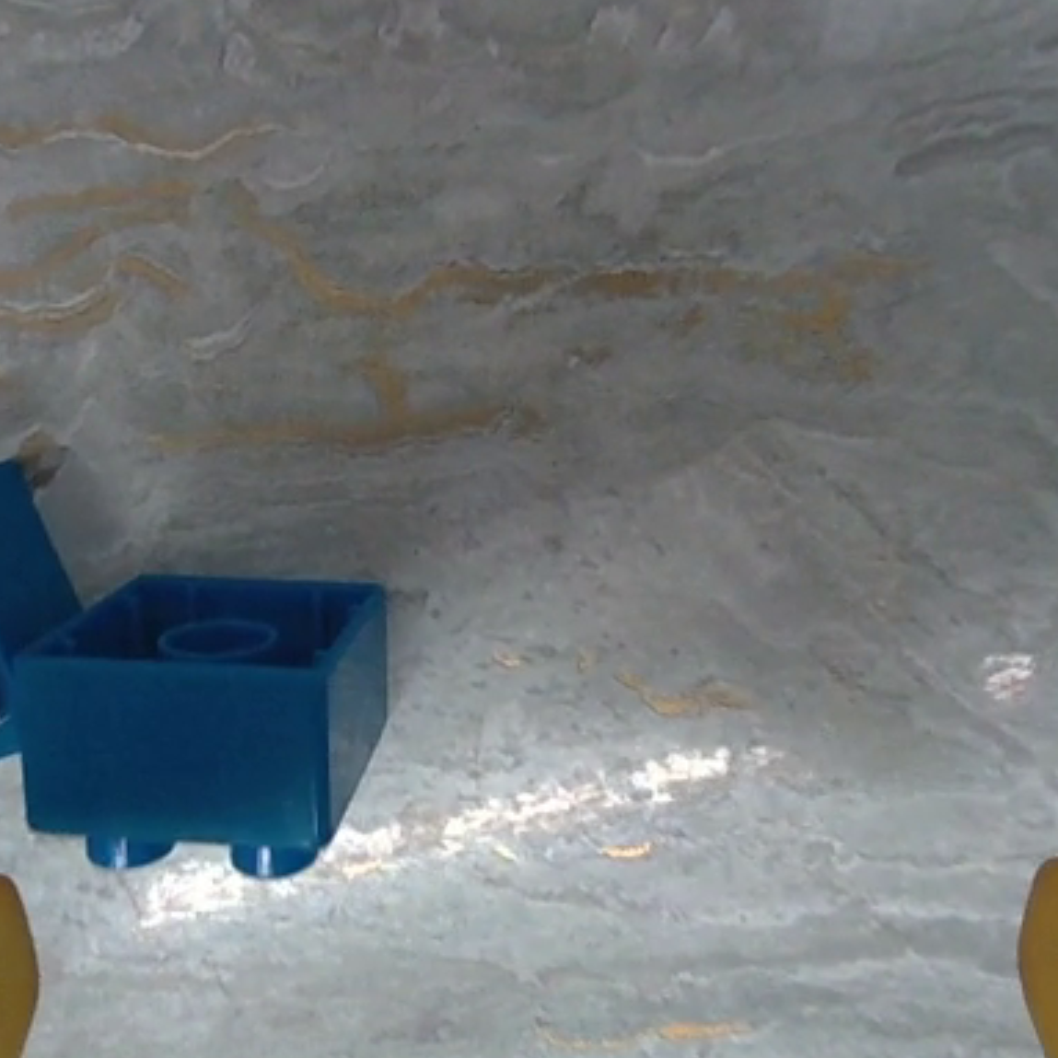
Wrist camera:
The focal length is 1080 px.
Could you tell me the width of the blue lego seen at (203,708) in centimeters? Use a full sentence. A gripper closing on the blue lego seen at (203,708) needs an opening of about 3.9 centimeters.
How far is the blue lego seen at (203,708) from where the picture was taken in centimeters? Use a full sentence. As far as I can tell, the blue lego seen at (203,708) is 10.4 centimeters from the camera.
